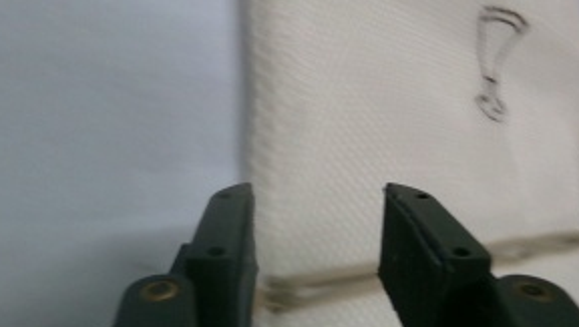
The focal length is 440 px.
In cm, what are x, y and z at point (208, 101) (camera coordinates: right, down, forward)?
(-2.8, -2.1, 15.0)

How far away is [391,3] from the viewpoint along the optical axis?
0.234 meters

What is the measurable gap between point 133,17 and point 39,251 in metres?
0.074

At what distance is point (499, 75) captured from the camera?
314mm

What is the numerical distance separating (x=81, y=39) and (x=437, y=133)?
0.191 meters

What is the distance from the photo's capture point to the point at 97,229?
4.72 inches

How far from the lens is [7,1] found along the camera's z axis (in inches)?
4.41

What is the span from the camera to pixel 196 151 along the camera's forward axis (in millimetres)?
145

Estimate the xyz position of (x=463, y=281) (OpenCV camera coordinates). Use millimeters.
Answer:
(30, 20, 74)

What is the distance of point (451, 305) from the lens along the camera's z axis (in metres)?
0.075

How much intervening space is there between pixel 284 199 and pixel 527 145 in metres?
0.245

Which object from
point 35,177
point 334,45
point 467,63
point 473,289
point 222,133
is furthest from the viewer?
point 467,63

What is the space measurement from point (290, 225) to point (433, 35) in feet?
0.518

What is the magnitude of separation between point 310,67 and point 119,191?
3.85 inches

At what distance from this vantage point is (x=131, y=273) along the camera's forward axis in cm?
12.5

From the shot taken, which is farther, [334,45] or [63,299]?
[334,45]

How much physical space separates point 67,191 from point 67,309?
0.105 feet

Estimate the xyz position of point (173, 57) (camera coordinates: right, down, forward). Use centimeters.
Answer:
(-3.8, -3.4, 14.3)

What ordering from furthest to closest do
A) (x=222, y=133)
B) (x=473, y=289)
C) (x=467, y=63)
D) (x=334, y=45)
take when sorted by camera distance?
1. (x=467, y=63)
2. (x=334, y=45)
3. (x=222, y=133)
4. (x=473, y=289)

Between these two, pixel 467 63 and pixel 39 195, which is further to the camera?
pixel 467 63

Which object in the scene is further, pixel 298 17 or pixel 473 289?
pixel 298 17

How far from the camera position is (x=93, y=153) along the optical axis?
0.122m

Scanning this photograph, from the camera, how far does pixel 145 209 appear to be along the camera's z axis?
130 millimetres
